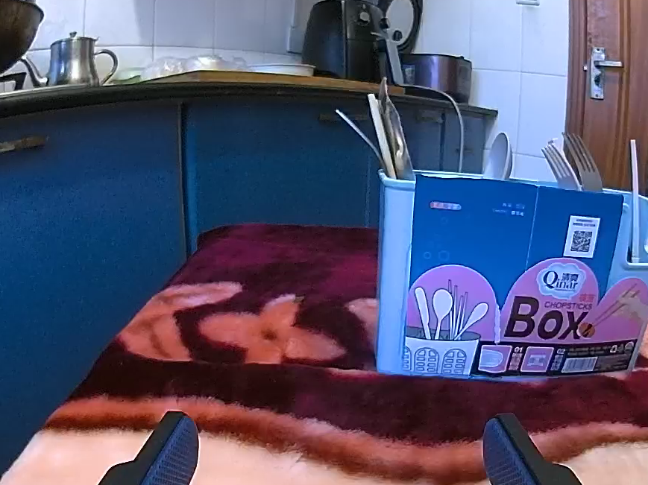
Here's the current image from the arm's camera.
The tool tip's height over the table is 6cm.
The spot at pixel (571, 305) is 5cm above the table.
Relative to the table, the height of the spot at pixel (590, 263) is 7cm.
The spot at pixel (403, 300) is 4cm above the table.
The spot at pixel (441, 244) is 8cm above the table.
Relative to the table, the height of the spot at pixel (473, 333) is 3cm.
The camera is 15cm above the table.
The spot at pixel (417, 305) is 4cm above the table.
